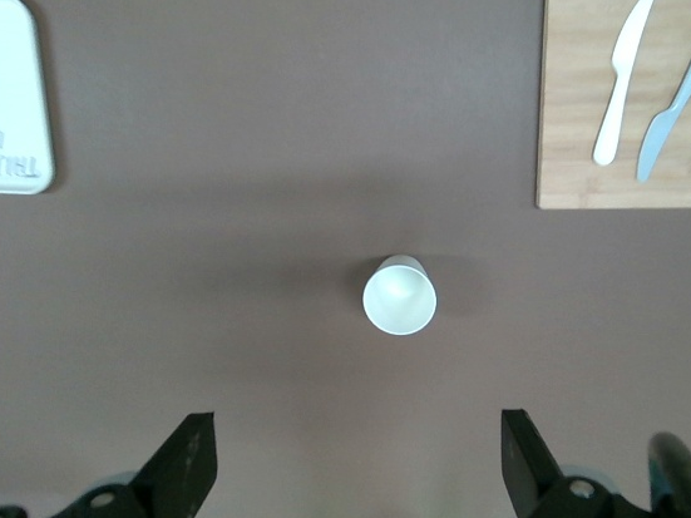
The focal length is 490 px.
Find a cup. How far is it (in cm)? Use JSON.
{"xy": [400, 301], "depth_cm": 55.3}
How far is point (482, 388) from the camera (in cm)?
61.3
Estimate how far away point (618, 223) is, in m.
0.557
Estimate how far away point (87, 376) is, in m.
0.633
